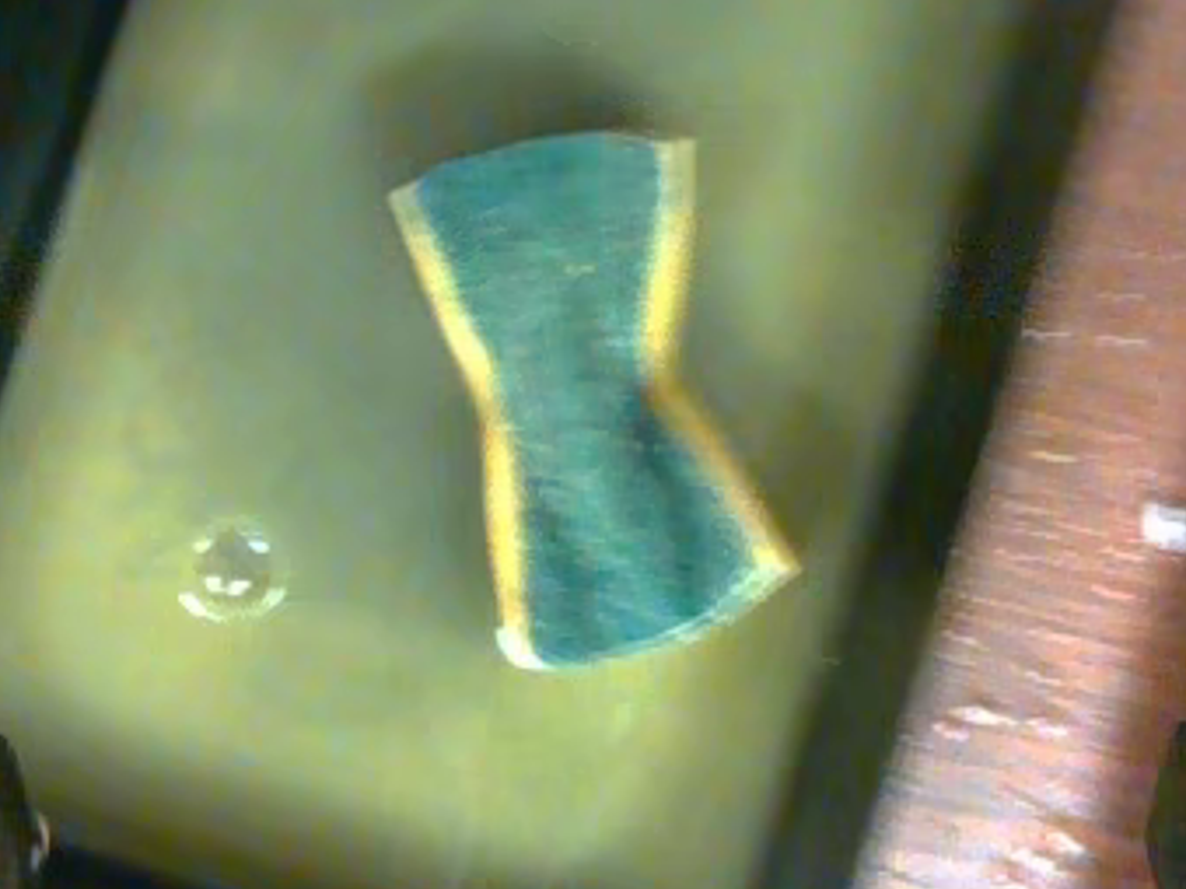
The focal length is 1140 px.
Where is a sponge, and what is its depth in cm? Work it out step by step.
Pixel: (641, 551)
Endpoints: (531, 140), (658, 646)
Size in the image = √((658 - 531)² + (646 - 140)²) = 522 px
Physical size ≈ 9.1 cm
Depth = focal length · physical size / size in the image = 1140 · 9.1 / 522 = 19.9 cm
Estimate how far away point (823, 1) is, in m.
0.229
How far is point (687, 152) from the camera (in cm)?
22.5
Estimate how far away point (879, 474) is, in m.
0.225
